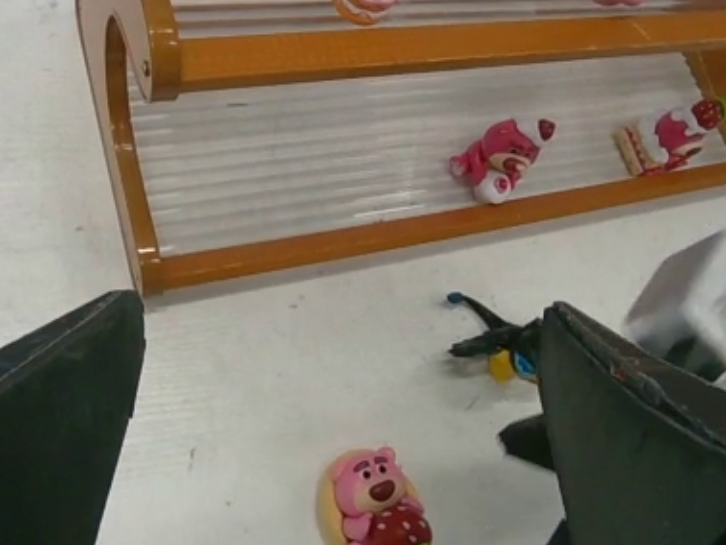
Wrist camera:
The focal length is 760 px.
* **point (684, 273) depth (from camera) (mm):** 209
* **point (12, 417) depth (from camera) (mm):** 96
* **point (10, 505) depth (from camera) (mm):** 97
* **point (183, 411) depth (from camera) (mm):** 397
* **point (216, 45) depth (from camera) (mm):** 283
* **point (225, 367) depth (from camera) (mm):** 411
* **point (402, 436) z-depth (mm):** 434
